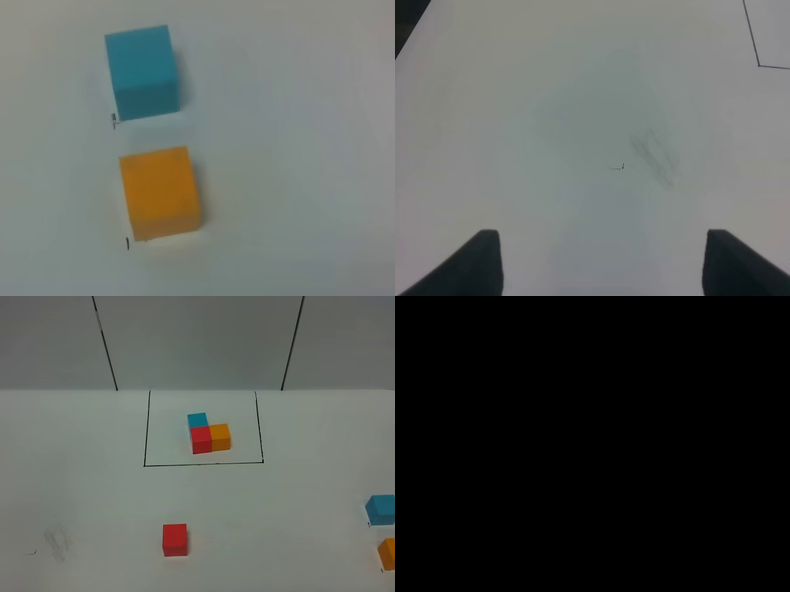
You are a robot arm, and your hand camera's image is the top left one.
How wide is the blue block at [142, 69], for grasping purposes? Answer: 48 mm
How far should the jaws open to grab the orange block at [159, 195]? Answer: 48 mm
